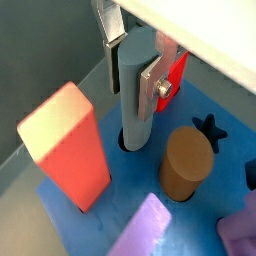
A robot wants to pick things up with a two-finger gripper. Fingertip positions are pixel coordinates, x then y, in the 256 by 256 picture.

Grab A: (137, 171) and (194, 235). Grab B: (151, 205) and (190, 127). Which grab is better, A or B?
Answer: B

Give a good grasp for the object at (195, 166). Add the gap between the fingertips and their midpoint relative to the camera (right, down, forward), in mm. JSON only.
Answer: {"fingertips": [[155, 146], [208, 195]], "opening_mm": 63, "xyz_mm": [58, 32, 162]}

